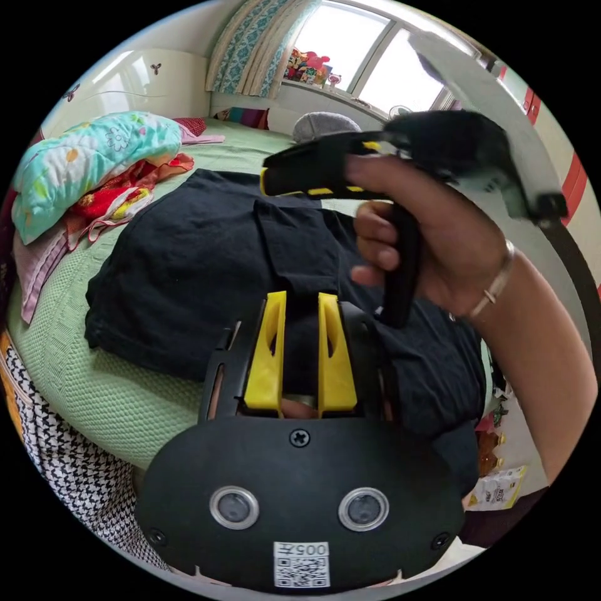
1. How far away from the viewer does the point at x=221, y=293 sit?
Approx. 0.189 m.
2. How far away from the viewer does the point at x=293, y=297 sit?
Approx. 0.211 m.
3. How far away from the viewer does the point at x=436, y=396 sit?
Approx. 0.237 m.
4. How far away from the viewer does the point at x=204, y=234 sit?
Approx. 0.201 m.
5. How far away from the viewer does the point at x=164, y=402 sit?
Approx. 0.136 m.
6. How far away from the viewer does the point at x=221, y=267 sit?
Approx. 0.196 m.
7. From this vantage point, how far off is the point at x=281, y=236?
Approx. 0.251 m.
